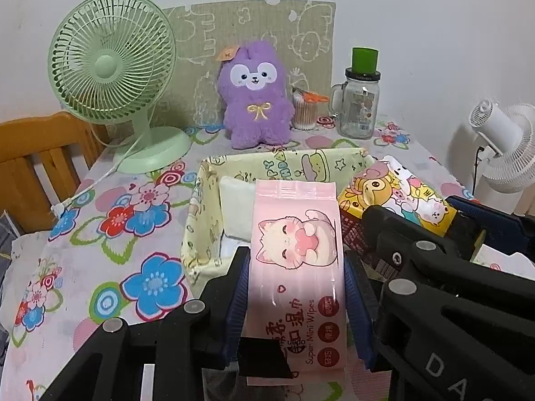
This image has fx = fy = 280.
Query: Relative to the green lid, tell me if the green fan at (x=111, y=59) is right or left in the image.
Result: left
Query: Consider the green fan at (x=111, y=59). Is the purple plush toy to its right or its left in the image?
Result: right
Query: Direction check: does moving the white fan at (x=518, y=133) to the green fan at (x=111, y=59) mean going left or right in the image?
Result: left
Query: in terms of distance from the camera, is the pink wipes pack farther or closer than the white fan at (x=518, y=133)?
Result: closer
Query: Seen from the camera, does the green fan at (x=111, y=59) have to move closer or farther to get over to the white fan at (x=518, y=133)?
Result: farther
Query: How must the pink wipes pack at (x=297, y=306) translate in the camera frame (left/right, up/down, forward/back) to arrive where the purple plush toy at (x=252, y=82) is? I need it in centimetres. Count left and down and forward as positive.
Result: 8.2, -24.2, 40.2
Query: For the green fan at (x=111, y=59) to reach the green lid, which depth direction relative to the camera is needed: farther or closer?
Result: farther
